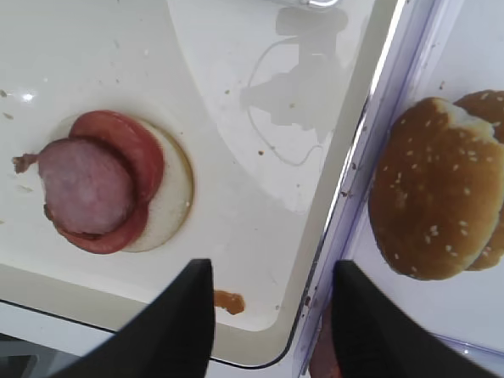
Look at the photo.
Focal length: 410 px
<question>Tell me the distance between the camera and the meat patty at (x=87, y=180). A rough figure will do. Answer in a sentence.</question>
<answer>The meat patty at (x=87, y=180) has a depth from the camera of 23 cm.</answer>
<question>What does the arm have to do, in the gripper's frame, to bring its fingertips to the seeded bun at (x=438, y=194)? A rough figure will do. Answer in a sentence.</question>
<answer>Seen from the gripper's frame, the fingertips reach the seeded bun at (x=438, y=194) by moving 7 cm to the right, 1 cm up and 5 cm forward.</answer>
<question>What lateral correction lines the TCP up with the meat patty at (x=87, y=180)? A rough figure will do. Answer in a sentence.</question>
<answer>Measured sideways from the fingers, the position of the meat patty at (x=87, y=180) is 10 cm to the left.</answer>
